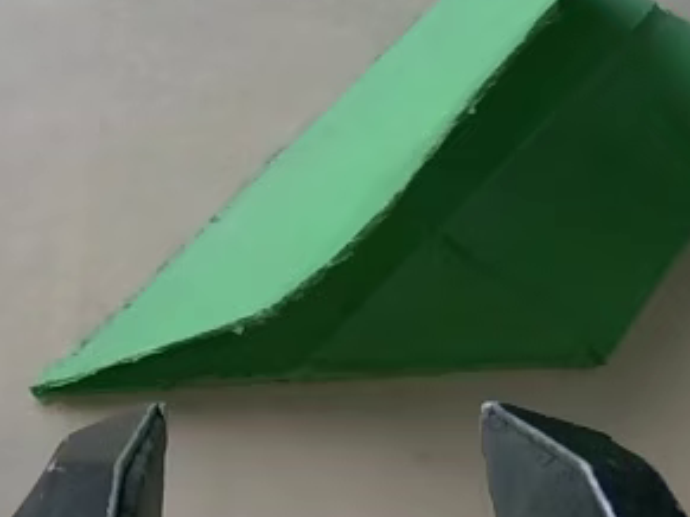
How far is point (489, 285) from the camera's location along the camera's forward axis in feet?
0.565

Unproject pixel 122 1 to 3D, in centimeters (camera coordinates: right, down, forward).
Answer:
(-4.7, -5.4, 20.0)

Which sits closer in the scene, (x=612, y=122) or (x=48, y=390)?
(x=48, y=390)

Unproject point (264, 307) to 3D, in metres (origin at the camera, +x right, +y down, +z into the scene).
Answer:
(-0.014, 0.008, 0.155)

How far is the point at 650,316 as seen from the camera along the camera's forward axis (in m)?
0.184

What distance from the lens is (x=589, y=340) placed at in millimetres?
177

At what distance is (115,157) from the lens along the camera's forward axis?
0.180 meters

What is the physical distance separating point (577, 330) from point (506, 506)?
0.288 feet

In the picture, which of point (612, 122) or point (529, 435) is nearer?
point (529, 435)

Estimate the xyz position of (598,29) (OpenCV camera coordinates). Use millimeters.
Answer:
(46, -42, 184)

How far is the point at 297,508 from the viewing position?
0.150m

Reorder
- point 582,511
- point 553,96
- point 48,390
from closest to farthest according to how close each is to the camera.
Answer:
1. point 582,511
2. point 48,390
3. point 553,96

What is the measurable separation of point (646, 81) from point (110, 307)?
0.364 ft

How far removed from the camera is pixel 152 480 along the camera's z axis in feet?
0.263

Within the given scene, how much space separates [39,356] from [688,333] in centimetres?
12.0

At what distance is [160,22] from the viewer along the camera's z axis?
0.199 m

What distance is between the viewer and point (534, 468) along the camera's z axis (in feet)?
0.280

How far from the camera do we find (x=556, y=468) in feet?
0.266

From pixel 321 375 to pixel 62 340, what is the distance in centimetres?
4.6

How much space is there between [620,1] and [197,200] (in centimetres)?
8.8

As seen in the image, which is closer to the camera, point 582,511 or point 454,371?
point 582,511

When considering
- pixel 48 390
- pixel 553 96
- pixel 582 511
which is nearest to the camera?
pixel 582 511

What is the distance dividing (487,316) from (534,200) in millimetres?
24
